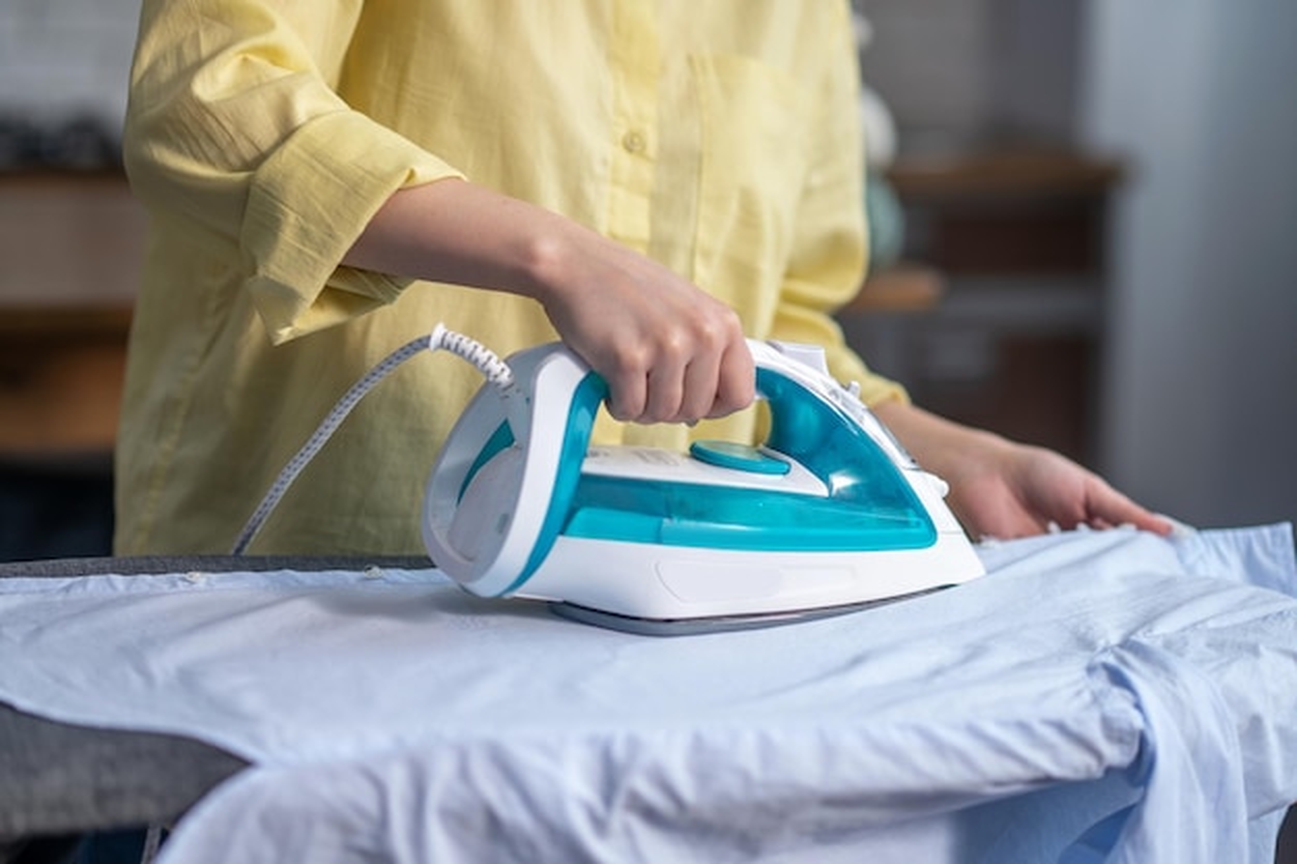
<question>Longest side of the steam iron at (x=688, y=508) — how long?</question>
<answer>Approx. 0.3 m</answer>
